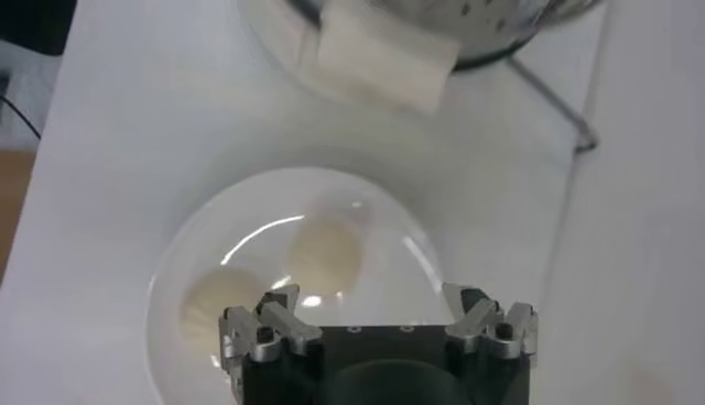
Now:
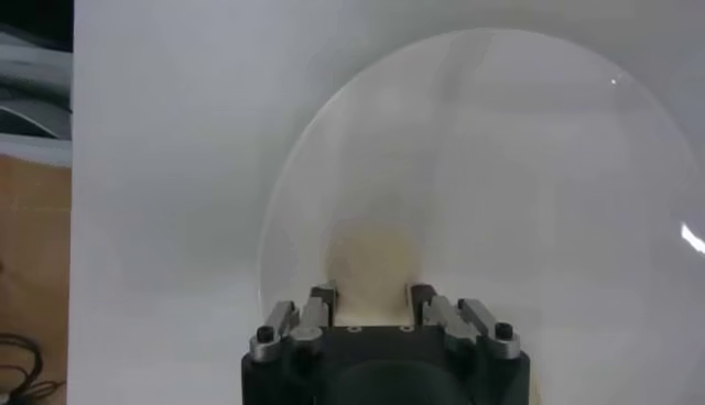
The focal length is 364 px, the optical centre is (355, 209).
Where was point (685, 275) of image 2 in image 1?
hidden
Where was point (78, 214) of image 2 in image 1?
[22, 233]
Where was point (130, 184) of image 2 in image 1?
[68, 219]
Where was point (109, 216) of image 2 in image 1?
[46, 238]
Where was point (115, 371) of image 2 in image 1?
[23, 349]
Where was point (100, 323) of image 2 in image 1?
[20, 312]
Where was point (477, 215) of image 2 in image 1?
[307, 276]
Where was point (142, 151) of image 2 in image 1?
[82, 198]
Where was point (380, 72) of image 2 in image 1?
[254, 181]
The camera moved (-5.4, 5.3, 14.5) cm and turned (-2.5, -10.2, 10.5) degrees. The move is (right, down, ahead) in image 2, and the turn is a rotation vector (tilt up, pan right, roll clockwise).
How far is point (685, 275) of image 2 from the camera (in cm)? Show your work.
In image 1: hidden, so can't triangulate
Estimated depth ≈ 27.1 cm
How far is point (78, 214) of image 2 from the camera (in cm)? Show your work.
In image 1: (22, 233)
Lens distortion: small
Without the rotation = (22, 233) rotated by (2.5, 10.2, -10.5) degrees = (133, 262)
Parallax in x = 133 − 78 = 55 px
Pixels from centre = 133 − 355 = -222 px
Depth = (focal length × move right − pixels from centre × move ahead) / parallax = (364 × (-5.4) − (-222) × 14.5) / 55 = (-1965.6 − (-3219)) / 55 = 1253.4 / 55 = 22.8 cm
